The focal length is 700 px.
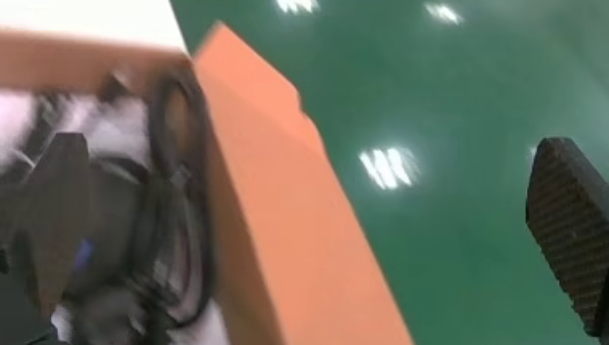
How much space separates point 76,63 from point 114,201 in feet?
0.350

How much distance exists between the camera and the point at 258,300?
0.404m

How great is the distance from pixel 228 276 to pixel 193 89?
0.132 meters

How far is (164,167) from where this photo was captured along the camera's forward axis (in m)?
0.439

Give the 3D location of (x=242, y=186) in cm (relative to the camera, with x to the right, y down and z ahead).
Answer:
(-3.9, 0.8, 44.0)

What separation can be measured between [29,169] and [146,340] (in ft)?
0.438

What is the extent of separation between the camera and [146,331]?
15.52 inches

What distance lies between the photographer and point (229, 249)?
428mm

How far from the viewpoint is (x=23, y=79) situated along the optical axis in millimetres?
456

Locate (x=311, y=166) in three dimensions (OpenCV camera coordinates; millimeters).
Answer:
(5, -6, 554)

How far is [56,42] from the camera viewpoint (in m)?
0.441

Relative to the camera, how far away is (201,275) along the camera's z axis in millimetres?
427

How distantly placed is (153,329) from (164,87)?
0.170 m

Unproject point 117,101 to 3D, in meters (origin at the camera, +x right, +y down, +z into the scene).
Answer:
(-0.132, -0.050, 0.486)

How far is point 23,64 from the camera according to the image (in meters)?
0.447

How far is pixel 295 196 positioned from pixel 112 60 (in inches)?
6.20

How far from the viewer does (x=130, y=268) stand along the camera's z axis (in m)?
0.403

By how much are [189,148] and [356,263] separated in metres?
0.147
